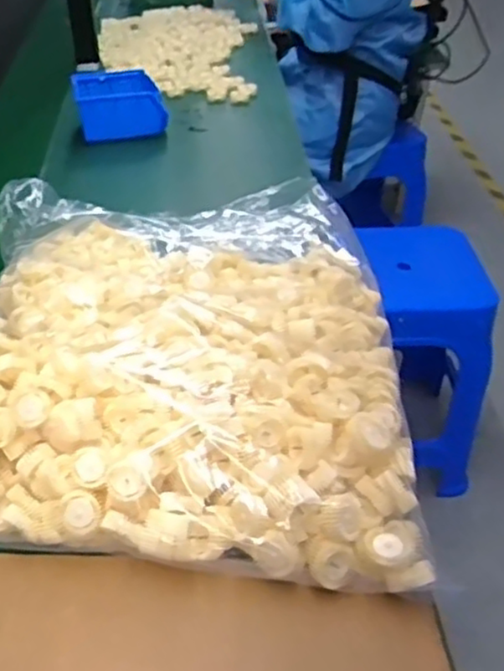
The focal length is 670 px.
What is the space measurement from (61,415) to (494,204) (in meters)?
2.365

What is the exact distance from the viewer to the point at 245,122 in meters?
1.143

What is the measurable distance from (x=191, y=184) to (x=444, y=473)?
33.35 inches

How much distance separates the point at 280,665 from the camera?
1.390 ft

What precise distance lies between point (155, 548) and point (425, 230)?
43.19 inches

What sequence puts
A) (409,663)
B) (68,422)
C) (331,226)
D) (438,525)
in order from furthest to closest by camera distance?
(438,525) > (331,226) > (68,422) > (409,663)

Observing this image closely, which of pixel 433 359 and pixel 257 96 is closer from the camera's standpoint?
pixel 257 96

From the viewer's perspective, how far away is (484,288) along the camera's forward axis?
1.285m

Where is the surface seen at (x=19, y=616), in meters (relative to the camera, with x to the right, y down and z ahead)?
(-0.158, 0.192, 0.426)

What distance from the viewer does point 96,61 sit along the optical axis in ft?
4.513

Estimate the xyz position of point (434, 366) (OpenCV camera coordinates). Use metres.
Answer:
(0.457, 0.085, 1.772)

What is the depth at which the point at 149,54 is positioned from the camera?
1341mm

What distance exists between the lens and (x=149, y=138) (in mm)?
1091

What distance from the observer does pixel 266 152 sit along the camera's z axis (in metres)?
1.067

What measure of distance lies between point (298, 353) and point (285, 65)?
1.268 metres

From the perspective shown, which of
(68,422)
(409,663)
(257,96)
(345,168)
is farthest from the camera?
(345,168)

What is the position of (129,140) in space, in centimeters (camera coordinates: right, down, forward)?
(-19.8, -30.9, 108.2)

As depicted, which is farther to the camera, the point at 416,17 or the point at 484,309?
the point at 416,17

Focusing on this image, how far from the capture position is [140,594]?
44.4 cm

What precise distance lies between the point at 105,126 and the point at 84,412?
66.9 centimetres

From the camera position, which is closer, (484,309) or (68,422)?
(68,422)

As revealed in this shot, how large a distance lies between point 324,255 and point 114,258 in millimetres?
225

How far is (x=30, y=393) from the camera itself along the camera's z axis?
502mm
